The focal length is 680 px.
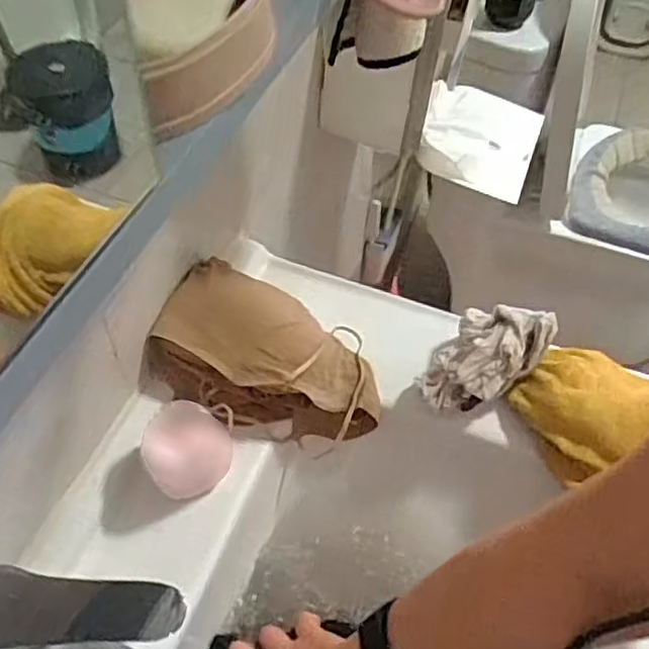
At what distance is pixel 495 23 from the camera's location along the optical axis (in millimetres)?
1092

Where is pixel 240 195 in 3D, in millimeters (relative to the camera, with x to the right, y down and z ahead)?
(-137, -209, 1102)

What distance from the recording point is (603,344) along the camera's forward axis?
1.489m

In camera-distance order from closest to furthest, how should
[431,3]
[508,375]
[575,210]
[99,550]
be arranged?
[431,3], [99,550], [508,375], [575,210]

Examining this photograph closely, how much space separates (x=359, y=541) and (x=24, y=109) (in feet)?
4.823

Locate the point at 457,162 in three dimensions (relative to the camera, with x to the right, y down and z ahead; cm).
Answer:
(15.5, -18.9, 79.2)

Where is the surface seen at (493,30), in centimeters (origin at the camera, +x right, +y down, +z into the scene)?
(26.7, -46.2, 107.1)

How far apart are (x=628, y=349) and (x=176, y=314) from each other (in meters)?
1.244

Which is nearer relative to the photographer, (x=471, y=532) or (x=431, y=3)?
(x=431, y=3)

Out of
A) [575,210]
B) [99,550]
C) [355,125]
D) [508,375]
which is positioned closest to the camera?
[99,550]

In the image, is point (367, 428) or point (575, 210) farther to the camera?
point (575, 210)

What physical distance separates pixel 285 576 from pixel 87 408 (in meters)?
0.222

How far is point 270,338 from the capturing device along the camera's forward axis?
0.559 metres

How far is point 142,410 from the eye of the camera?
0.550 meters

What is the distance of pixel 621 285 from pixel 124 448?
3.702ft

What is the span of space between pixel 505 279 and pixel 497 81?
1.394ft

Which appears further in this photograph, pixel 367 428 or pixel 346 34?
pixel 367 428

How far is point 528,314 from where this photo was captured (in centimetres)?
58.3

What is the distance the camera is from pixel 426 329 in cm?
65.7

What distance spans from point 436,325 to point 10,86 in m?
1.390

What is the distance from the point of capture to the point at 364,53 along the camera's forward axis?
0.521 meters

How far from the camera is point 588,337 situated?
148.7 cm

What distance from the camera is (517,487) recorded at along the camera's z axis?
0.583 m
